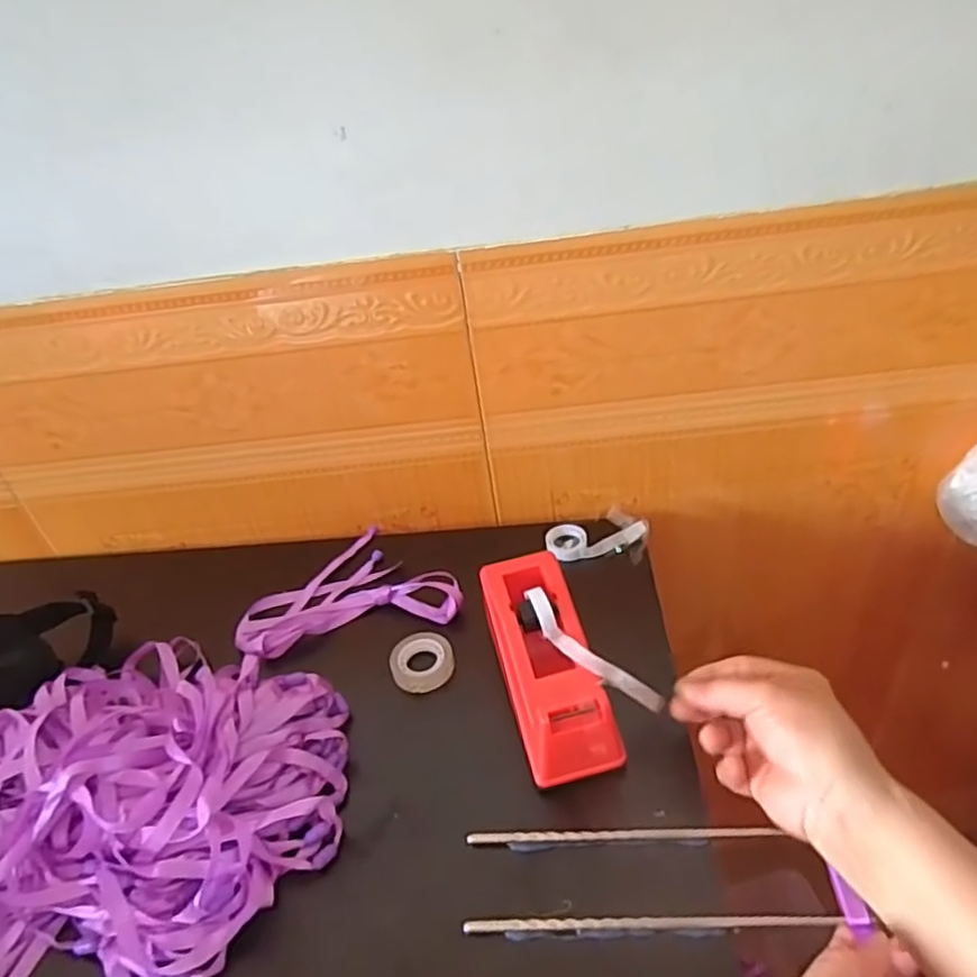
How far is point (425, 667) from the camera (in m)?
0.54
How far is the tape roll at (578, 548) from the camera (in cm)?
63.0
